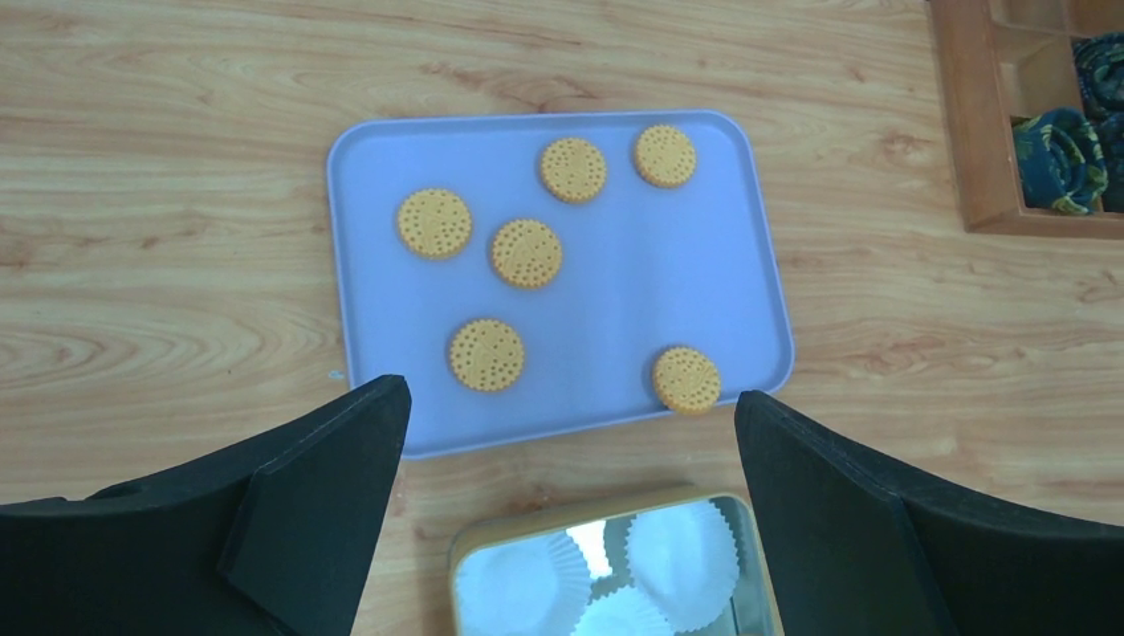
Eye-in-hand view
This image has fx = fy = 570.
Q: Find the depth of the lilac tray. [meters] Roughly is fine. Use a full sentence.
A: Measured from the camera, the lilac tray is 0.41 meters away.
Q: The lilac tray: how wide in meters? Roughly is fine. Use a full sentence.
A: The width of the lilac tray is 0.22 meters.
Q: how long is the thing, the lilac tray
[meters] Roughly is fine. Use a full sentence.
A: The actual length of the lilac tray is close to 0.31 meters.
